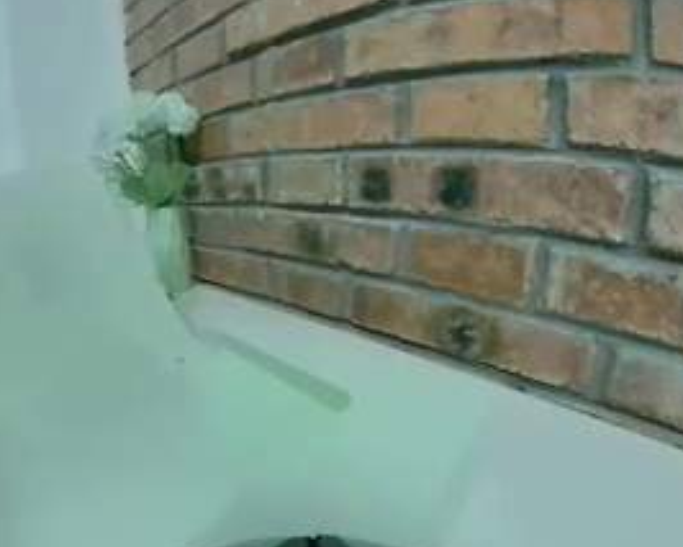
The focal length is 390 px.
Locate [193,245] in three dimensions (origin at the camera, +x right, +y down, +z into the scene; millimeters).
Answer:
(-227, -48, 581)

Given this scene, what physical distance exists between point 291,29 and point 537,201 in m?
0.291

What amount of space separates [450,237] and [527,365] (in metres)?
0.122

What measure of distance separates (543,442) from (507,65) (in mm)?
264

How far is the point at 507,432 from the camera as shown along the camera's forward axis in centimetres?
24.4

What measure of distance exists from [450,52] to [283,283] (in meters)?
0.300

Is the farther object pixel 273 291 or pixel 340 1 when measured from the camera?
pixel 273 291

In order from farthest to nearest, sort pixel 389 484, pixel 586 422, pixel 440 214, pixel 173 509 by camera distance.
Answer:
1. pixel 440 214
2. pixel 586 422
3. pixel 389 484
4. pixel 173 509

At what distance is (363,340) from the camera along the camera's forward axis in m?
0.388

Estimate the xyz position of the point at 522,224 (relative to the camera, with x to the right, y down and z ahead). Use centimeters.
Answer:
(13.3, -3.9, 27.7)

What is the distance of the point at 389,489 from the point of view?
196 millimetres

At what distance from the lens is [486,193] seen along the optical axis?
0.291 metres

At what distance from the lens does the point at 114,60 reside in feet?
1.970

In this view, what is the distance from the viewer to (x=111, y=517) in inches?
6.49

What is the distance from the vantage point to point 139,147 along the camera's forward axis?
471mm

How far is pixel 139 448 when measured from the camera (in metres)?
0.222

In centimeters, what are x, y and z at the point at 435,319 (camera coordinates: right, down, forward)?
(8.4, 4.0, 34.2)

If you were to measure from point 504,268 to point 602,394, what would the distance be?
12.2cm

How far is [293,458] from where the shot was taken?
0.719 ft

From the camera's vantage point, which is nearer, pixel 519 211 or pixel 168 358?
pixel 519 211

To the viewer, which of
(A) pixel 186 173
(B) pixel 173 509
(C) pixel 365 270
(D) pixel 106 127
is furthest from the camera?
(A) pixel 186 173

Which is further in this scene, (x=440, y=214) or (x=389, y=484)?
(x=440, y=214)

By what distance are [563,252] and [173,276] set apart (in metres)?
0.501
